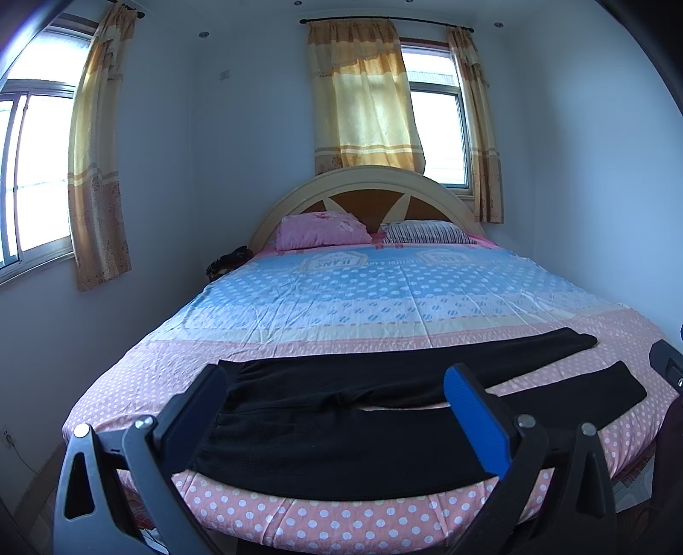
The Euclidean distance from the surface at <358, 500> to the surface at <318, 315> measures 51.4 cm.
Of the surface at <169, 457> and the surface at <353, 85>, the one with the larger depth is the surface at <353, 85>.
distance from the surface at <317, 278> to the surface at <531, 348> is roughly 80.0 cm
